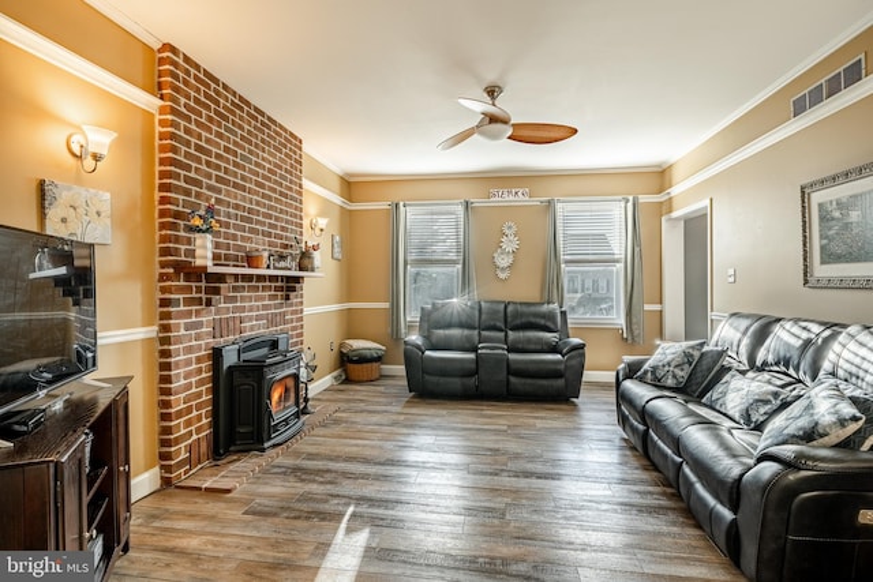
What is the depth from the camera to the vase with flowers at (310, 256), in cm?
422.7
